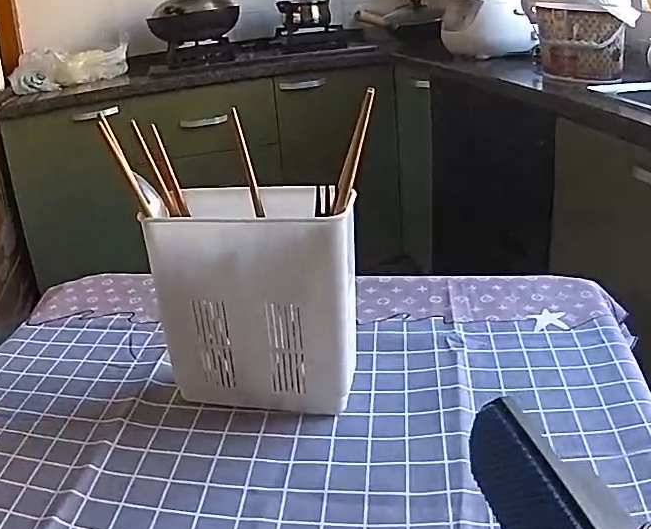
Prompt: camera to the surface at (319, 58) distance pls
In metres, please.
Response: ~1.88 metres

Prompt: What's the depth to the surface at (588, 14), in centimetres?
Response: ~116 centimetres

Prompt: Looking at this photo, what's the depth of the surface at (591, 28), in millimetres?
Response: ~1167 millimetres

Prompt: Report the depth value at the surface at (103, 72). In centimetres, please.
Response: ~194 centimetres

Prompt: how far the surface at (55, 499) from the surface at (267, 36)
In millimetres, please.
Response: ~2213 millimetres

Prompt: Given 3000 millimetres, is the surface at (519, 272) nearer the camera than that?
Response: yes

